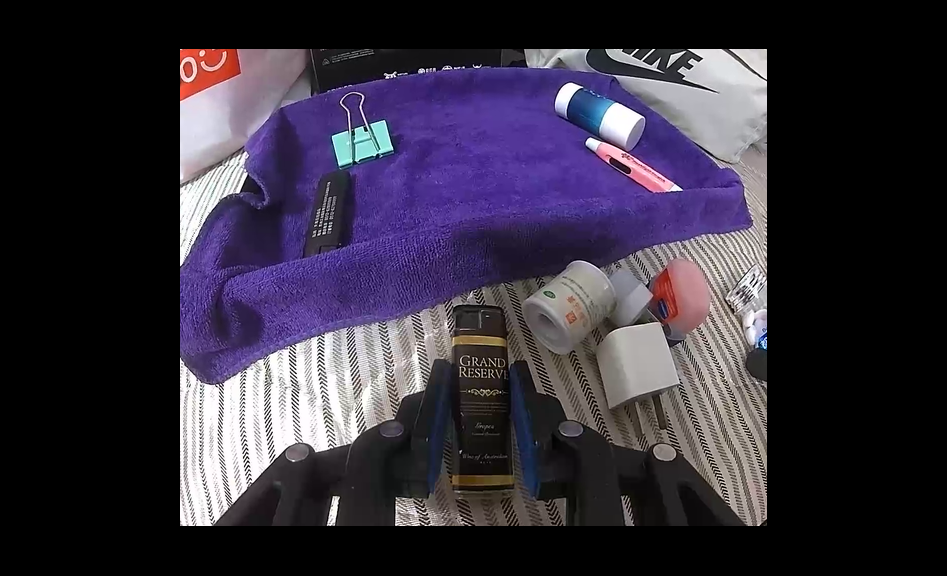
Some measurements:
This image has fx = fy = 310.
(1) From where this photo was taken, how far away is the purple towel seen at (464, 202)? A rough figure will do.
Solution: 18 cm.
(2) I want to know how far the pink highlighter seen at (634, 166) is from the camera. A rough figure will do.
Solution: 19 cm.
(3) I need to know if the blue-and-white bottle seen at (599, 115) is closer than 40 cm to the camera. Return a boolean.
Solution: True
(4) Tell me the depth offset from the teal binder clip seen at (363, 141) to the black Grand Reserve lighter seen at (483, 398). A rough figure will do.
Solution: -8 cm.
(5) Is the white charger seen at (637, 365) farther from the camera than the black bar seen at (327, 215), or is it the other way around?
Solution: The black bar.
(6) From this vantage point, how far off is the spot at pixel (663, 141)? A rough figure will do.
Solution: 21 cm.
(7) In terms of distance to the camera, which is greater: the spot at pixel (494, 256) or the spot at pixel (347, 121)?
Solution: The spot at pixel (347, 121).
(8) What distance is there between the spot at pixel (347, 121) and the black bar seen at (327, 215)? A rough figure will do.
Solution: 13 cm.
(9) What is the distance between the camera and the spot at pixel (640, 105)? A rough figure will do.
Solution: 23 cm.
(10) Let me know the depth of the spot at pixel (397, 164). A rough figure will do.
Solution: 20 cm.
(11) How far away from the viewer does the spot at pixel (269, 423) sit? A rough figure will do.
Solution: 11 cm.
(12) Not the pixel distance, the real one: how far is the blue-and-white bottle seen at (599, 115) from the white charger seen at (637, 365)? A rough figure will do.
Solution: 20 cm.
